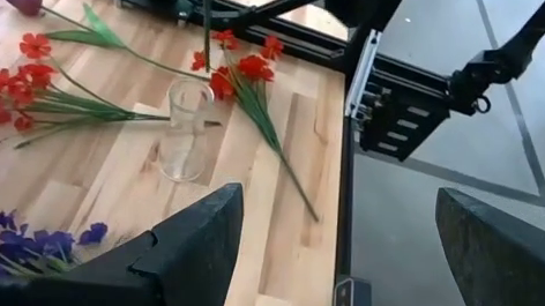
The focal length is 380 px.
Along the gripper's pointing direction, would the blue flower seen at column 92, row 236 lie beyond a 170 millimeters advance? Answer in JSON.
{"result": true}

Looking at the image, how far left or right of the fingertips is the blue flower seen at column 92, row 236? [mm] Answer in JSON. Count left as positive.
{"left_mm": 249}

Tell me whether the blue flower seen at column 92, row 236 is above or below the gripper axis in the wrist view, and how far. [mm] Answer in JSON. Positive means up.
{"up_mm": -180}

